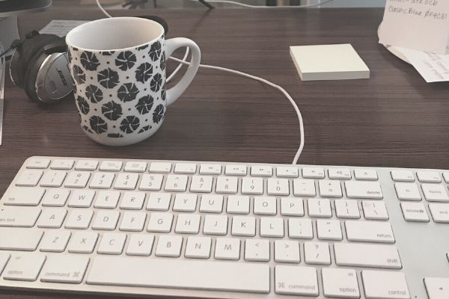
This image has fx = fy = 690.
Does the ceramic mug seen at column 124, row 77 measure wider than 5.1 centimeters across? yes
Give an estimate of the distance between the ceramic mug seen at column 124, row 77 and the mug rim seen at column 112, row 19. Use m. 0.077 meters
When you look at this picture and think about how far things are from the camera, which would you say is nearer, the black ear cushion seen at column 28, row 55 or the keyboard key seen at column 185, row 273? the keyboard key
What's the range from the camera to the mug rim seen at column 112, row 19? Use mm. 594 millimeters
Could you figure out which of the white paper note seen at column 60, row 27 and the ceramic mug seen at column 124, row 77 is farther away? the white paper note
